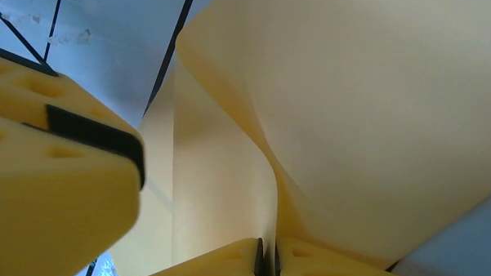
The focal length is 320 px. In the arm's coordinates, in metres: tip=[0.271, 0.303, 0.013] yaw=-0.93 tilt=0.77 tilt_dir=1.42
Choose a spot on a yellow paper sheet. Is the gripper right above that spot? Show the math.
Yellow paper sheet: pixel (349, 70)
Spot straight below the gripper: (268, 254)
Gap right in the picture ≈ 0.026 m
Gap up in the picture ≈ 0.050 m
Picture right, in the arm's axes = (cos(yaw), sin(yaw)) = (cos(-0.93), sin(-0.93)) = (0.598, -0.802)
Picture up, in the arm's axes = (-sin(yaw), cos(yaw)) = (0.802, 0.598)
Move = gap right × picture right + gap up × picture up = 0.026 × (0.598, -0.802) + 0.050 × (0.802, 0.598) = (0.056, 0.009) m
Target = tip + move = (0.271, 0.303) + (0.056, 0.009) = (0.327, 0.312) m
Length of the move = √(0.056² + 0.009²) = 0.057 m
Lined up (within 0.02 m)? 0.057 ≥ 0.02, so no
